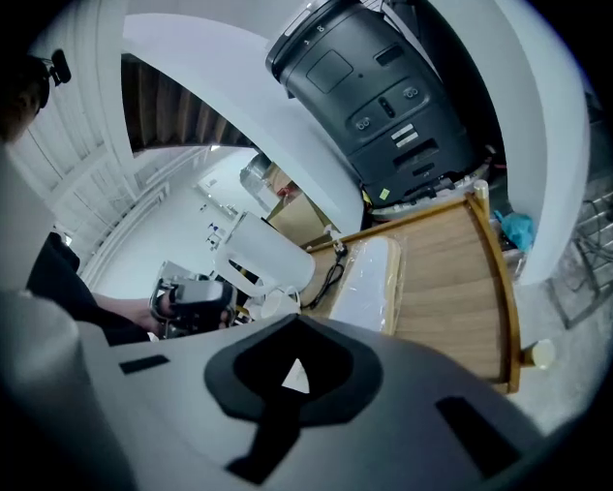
### I'd like the distance from the camera to the spot at pixel (x=326, y=261). Use m.
0.41 meters

### What's the depth to the spot at pixel (x=380, y=178), in m?
0.63 meters

### Looking at this photo, what's the depth of the spot at pixel (x=335, y=181), in m?
0.79 meters

### I need the actual distance from the spot at pixel (x=335, y=181) to the spot at pixel (x=216, y=203), not the on-screen one. Use m.
3.21 meters

### distance from camera to the spot at pixel (x=178, y=225), in m?
2.46 meters

